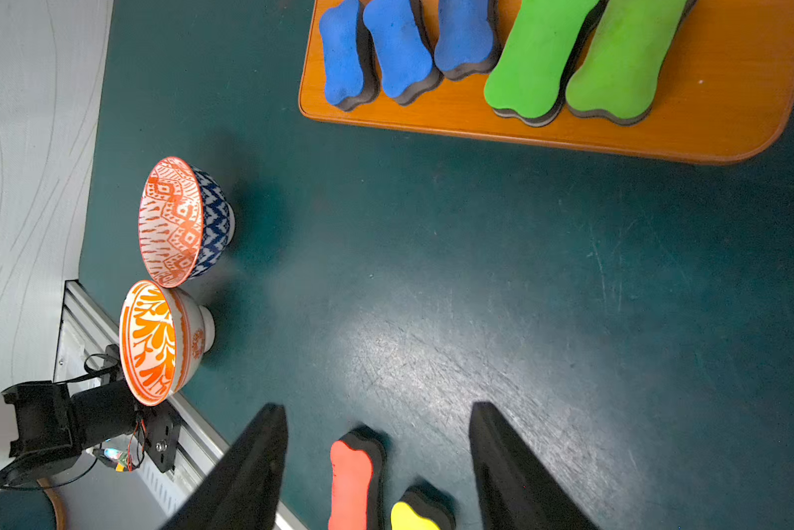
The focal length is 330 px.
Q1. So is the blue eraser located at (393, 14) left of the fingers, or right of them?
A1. Right.

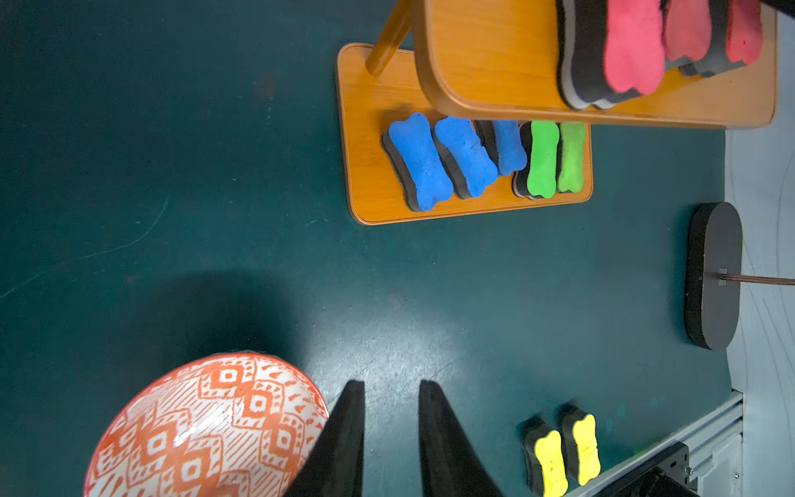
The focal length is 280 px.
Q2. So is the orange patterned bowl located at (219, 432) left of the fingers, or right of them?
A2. Left.

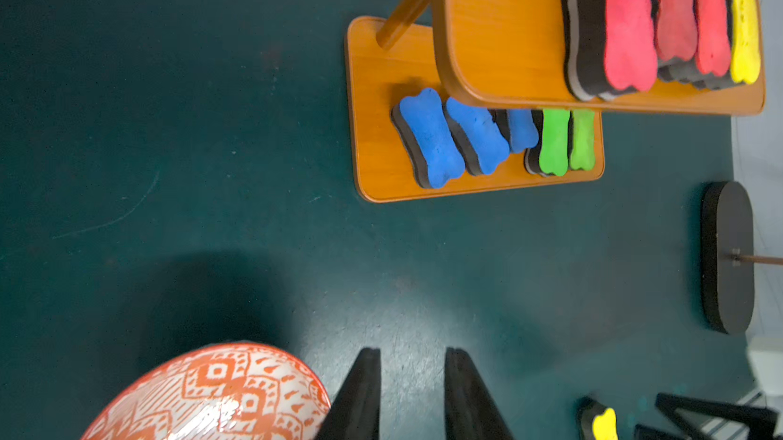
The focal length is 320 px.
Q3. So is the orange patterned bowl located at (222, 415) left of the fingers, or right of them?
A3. Left.

